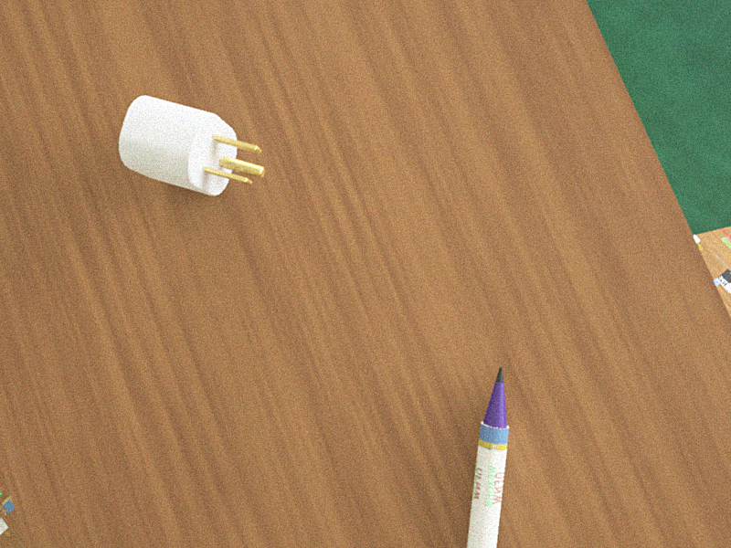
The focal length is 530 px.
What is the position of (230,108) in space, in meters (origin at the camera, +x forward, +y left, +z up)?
(0.228, 0.058, 0.072)

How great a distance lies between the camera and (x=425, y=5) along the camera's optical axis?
0.221 metres

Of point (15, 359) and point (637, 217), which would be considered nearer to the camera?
point (637, 217)

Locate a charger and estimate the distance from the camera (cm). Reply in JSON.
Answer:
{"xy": [183, 146], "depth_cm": 19.0}

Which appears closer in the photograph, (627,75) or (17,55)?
(17,55)

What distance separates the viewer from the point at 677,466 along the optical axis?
0.201m

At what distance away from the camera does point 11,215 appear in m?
0.237

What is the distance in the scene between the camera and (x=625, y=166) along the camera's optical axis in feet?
0.684

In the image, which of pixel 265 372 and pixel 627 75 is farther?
pixel 627 75

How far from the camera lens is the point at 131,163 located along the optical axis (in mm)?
197

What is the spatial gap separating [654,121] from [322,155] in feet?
3.167

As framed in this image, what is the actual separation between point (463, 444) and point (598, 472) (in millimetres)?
53

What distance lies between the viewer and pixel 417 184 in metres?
0.217

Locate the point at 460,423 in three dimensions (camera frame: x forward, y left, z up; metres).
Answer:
(0.211, -0.038, -0.060)

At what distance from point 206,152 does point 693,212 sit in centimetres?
117.1

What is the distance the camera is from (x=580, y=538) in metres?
0.204

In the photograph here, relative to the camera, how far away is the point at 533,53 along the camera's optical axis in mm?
215

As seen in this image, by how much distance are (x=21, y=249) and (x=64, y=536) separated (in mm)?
127
